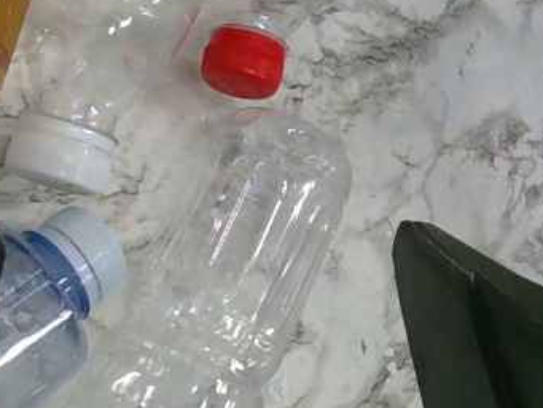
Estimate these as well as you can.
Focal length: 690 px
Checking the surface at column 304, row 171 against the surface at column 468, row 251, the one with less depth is the surface at column 468, row 251.
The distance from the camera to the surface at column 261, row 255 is three hundred twenty-eight millimetres.
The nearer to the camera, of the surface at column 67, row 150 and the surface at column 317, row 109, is the surface at column 67, row 150.
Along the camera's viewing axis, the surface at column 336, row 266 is three hundred seventy millimetres out.
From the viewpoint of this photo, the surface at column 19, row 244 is two hundred two millimetres away.
